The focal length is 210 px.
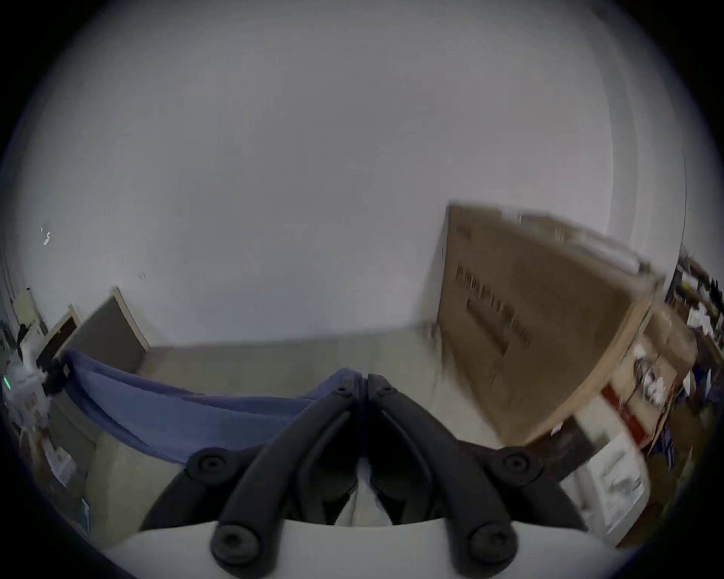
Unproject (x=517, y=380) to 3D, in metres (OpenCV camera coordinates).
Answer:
(0.345, 0.200, 0.367)

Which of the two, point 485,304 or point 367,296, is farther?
point 367,296

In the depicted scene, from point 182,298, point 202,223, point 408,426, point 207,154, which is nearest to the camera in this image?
point 408,426

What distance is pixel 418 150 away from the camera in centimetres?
52.3

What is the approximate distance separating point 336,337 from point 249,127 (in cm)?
74.2

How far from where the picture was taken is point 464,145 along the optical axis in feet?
1.679

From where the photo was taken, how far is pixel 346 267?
27.19 inches

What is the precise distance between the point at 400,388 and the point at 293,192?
2.078ft

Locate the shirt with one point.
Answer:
[189, 406]

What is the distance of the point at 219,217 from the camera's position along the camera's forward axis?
0.549 meters

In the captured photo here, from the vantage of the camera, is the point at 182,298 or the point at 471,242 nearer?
the point at 471,242

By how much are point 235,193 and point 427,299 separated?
2.445 feet

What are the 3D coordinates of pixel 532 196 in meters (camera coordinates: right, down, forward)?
(0.650, -0.357, 0.596)

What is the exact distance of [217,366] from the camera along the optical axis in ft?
2.100

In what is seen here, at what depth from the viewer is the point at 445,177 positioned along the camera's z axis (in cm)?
57.6

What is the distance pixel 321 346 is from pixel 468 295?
509 mm

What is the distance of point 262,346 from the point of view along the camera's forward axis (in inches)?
28.90

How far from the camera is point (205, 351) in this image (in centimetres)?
70.5
